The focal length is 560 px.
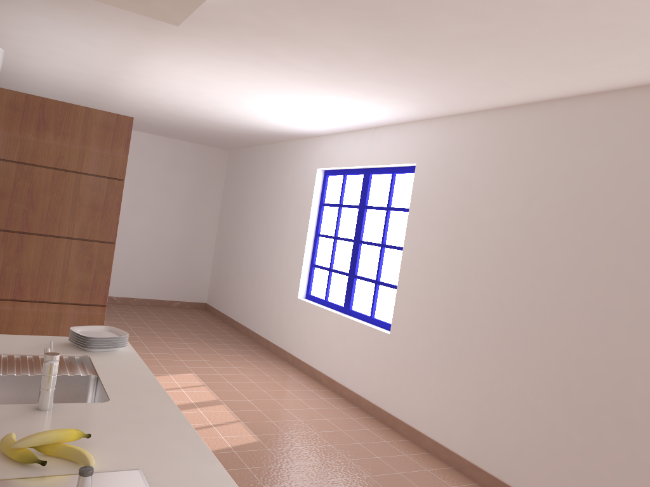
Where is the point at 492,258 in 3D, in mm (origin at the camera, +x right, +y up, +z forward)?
(1132, -101, 3796)

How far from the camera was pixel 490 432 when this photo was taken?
3.63m

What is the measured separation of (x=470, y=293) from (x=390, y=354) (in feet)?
3.34

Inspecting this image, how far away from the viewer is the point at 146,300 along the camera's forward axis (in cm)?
832

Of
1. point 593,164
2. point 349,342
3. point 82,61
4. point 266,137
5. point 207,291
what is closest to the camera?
point 593,164

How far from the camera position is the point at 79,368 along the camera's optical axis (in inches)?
87.1

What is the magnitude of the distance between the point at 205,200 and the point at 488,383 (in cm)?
593

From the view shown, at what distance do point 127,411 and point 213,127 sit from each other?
208 inches

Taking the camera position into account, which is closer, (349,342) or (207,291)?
(349,342)

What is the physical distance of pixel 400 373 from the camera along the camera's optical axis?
14.7ft

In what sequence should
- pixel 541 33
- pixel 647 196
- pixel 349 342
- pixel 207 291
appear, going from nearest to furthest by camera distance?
pixel 541 33, pixel 647 196, pixel 349 342, pixel 207 291

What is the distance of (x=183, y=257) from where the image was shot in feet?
28.0

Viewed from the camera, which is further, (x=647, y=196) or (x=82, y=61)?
(x=82, y=61)

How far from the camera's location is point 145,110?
617 centimetres

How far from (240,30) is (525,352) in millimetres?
2543

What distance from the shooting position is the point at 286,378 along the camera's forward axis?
18.0 feet

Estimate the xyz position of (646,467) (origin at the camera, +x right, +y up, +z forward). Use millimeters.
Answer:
(1582, -1104, 2769)

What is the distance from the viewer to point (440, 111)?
4.26 meters

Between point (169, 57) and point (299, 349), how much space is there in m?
3.30

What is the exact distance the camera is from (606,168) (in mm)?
3152

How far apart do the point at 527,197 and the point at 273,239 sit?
3.83 metres

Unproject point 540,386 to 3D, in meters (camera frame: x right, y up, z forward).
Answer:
(1.28, -0.85, 3.35)

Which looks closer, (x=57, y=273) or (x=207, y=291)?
(x=57, y=273)
